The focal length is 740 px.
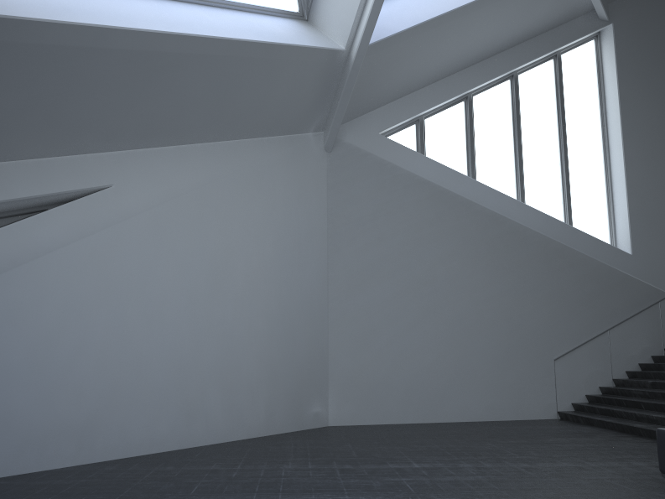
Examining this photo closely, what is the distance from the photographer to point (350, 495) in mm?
7152

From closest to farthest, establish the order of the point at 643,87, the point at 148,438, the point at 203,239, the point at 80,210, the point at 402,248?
1. the point at 80,210
2. the point at 148,438
3. the point at 203,239
4. the point at 402,248
5. the point at 643,87

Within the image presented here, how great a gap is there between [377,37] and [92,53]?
6.92m

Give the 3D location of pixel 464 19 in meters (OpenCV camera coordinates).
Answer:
(2.75, -4.80, 15.43)

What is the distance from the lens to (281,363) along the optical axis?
1342 cm

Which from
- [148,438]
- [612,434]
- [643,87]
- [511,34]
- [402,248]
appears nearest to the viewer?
[148,438]

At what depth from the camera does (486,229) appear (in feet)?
54.3

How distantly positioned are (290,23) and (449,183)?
208 inches

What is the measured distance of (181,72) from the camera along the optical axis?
34.1 feet

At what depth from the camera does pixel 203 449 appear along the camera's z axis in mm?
10917

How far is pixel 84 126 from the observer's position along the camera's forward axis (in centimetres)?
958

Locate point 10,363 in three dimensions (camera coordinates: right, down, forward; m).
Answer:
(-3.67, 1.30, 8.46)

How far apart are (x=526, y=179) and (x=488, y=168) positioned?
3.38ft

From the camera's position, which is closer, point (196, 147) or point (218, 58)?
point (218, 58)

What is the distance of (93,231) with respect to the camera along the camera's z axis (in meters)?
9.71

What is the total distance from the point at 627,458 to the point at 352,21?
8.42m

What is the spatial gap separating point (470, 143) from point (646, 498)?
11.4m

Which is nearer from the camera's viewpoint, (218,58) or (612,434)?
(218,58)

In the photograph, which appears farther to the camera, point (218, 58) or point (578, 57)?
point (578, 57)

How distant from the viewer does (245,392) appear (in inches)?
488

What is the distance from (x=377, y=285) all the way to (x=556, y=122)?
6.63m

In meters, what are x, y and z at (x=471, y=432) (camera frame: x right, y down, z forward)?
(2.47, 3.25, 13.41)

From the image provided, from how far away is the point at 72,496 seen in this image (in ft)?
23.2
